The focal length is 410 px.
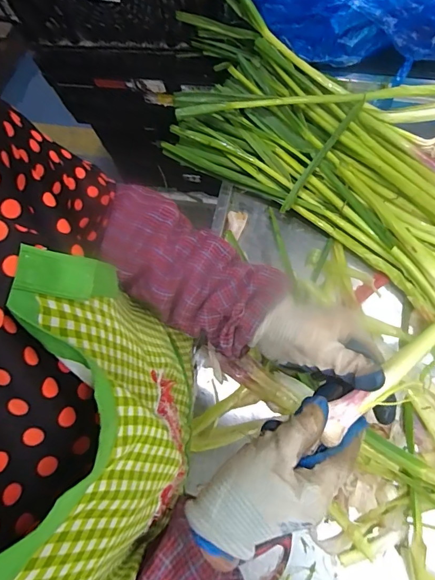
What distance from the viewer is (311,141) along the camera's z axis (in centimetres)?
58.3

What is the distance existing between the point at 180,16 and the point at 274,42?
0.183 metres

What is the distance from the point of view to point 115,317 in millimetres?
282

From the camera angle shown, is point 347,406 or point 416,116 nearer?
point 347,406

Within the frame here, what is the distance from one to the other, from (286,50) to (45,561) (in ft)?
2.211

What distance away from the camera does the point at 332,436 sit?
0.332 metres

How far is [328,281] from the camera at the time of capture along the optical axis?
0.562 m

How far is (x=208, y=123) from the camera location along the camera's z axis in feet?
2.021

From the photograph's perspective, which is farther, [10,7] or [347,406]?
[10,7]

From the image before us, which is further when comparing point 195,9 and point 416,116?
point 195,9

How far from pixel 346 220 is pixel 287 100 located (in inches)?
8.04

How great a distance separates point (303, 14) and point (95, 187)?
45.6cm

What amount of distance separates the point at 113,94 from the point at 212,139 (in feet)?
1.291

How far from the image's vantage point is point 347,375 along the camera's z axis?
34.7cm

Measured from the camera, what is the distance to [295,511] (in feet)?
0.993

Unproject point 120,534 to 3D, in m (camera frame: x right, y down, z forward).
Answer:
(-0.050, 0.132, 0.257)

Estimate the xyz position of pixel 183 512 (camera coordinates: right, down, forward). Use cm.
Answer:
(-1.9, 15.1, 31.5)

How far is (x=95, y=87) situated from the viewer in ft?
2.788

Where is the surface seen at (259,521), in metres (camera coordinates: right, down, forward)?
(0.033, 0.154, 0.302)

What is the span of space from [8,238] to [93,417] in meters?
0.107

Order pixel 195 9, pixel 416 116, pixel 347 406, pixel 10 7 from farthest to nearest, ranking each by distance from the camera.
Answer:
pixel 10 7 > pixel 195 9 > pixel 416 116 > pixel 347 406

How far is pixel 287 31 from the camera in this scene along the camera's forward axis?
1.953 feet

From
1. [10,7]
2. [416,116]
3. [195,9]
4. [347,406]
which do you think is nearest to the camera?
[347,406]
